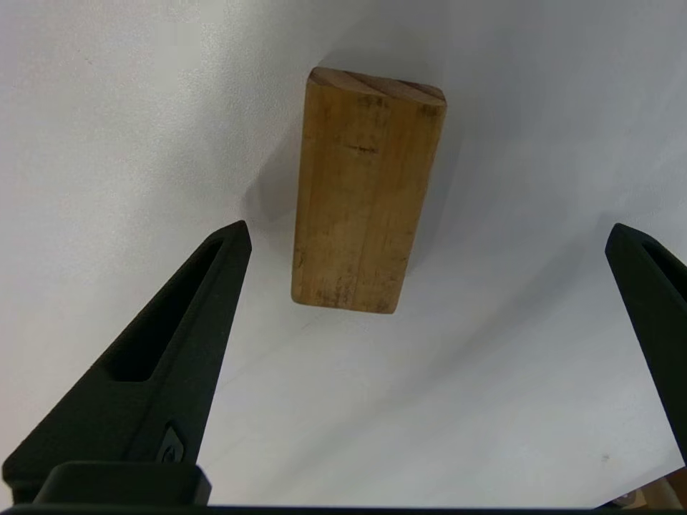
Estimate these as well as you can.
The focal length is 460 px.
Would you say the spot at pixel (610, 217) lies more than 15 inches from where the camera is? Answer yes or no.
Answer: no
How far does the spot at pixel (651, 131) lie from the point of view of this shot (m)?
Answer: I'd estimate 0.138 metres.
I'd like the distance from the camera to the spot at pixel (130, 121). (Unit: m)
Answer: Maybe 0.149 metres.
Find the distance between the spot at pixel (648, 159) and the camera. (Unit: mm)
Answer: 143 millimetres, roughly.
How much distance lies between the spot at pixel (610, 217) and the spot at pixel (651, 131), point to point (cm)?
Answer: Somewhere around 3.1 centimetres.
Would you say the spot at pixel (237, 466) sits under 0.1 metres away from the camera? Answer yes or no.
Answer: no
